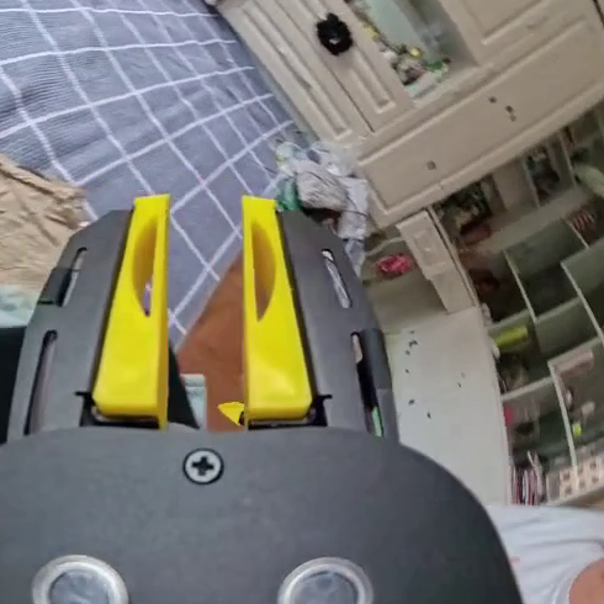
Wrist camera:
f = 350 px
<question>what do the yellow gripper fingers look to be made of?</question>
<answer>Yellow plastic</answer>
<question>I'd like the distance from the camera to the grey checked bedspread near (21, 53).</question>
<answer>55.4 cm</answer>
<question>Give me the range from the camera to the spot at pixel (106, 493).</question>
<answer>4.8 cm</answer>
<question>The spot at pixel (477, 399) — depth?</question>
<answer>236.4 cm</answer>
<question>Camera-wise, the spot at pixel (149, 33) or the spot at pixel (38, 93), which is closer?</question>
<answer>the spot at pixel (38, 93)</answer>
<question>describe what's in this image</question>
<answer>A black gripper with two yellow fingers is held in a cluttered room, with a bed at upper left and pale cabinets and open shelves on the right.</answer>
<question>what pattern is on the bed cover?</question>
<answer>It has a grid of white lines on a grey-blue background.</answer>
